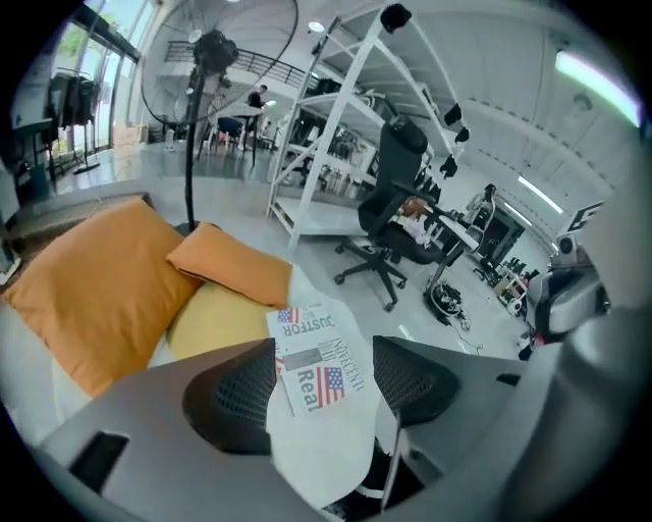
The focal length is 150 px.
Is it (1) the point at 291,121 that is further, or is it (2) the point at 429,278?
(2) the point at 429,278

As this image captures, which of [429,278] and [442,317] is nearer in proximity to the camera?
[442,317]

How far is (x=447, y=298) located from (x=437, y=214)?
78.6 centimetres

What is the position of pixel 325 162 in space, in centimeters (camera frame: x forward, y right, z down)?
(81.3, 0.3, -59.2)

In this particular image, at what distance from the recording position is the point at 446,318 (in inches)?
42.09

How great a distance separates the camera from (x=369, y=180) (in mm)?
1075

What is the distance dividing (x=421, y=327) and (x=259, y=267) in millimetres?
1134

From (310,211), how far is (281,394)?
1355 millimetres

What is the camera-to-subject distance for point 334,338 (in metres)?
0.376

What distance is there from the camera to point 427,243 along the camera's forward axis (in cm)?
84.1

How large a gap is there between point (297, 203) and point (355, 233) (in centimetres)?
63.4

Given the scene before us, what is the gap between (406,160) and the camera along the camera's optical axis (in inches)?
35.89

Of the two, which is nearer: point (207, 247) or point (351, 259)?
point (207, 247)

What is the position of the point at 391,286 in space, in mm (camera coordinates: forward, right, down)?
(1022, 468, 169)

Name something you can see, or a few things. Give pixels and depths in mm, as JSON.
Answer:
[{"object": "book", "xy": [317, 361], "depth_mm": 320}]

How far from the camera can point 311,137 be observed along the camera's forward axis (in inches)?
54.02

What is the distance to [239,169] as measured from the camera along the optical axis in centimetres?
138.9

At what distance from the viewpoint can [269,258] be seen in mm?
501
